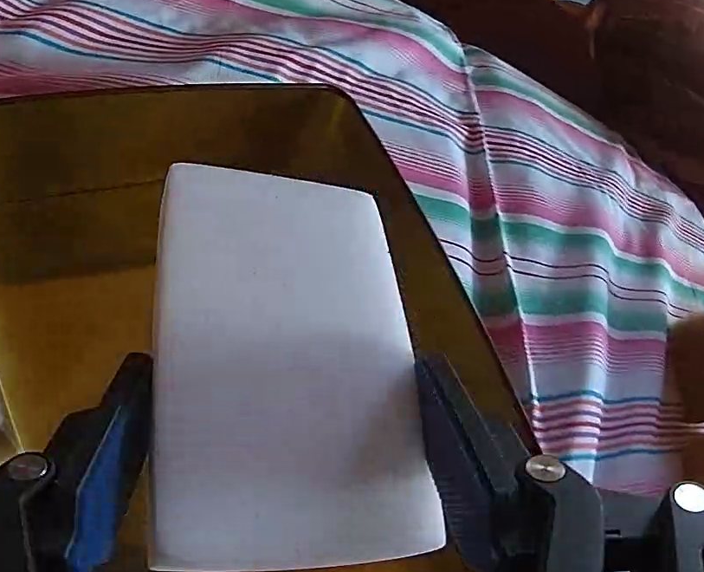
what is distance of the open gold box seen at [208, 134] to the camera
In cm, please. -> 17.6 cm
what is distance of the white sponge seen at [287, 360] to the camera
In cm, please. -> 11.3 cm
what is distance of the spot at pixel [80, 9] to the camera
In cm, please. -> 20.8 cm
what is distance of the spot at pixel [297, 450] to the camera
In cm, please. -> 10.3 cm
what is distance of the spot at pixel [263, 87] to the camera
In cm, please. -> 17.4 cm
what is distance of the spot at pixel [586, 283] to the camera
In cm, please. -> 27.9 cm
